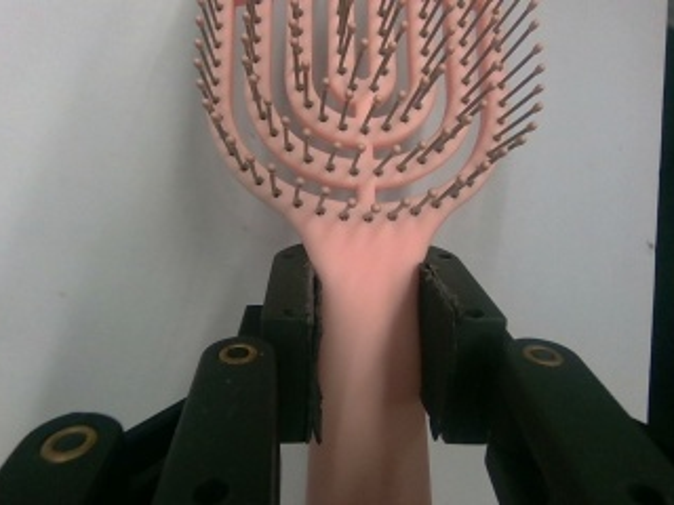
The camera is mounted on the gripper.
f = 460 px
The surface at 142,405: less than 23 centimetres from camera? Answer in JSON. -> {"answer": true}
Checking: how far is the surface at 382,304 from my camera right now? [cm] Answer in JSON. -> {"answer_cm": 7.8}
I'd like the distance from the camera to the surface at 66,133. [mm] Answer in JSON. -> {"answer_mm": 136}
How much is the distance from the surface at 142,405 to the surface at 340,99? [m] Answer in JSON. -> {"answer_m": 0.095}
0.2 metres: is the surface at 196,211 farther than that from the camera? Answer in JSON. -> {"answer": false}
